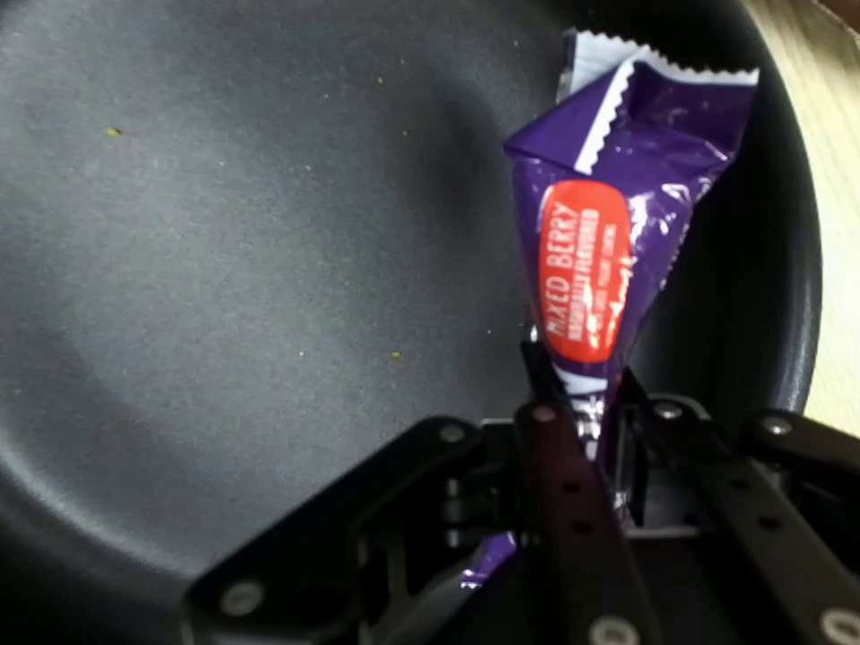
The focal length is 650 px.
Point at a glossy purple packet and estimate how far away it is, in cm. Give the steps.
Position in the image: (621, 158)
Opposite edges: (514, 191), (672, 263)
Span in the image = √((672 - 514)² + (263 - 191)²) = 174 px
Actual span ≈ 3.6 cm
Depth = focal length · actual span / span in the image = 650 · 3.6 / 174 = 13.4 cm
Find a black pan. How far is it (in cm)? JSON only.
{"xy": [163, 283], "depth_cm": 20.4}
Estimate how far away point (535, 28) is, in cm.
18.5
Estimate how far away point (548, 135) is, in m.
0.133
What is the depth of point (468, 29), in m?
0.186
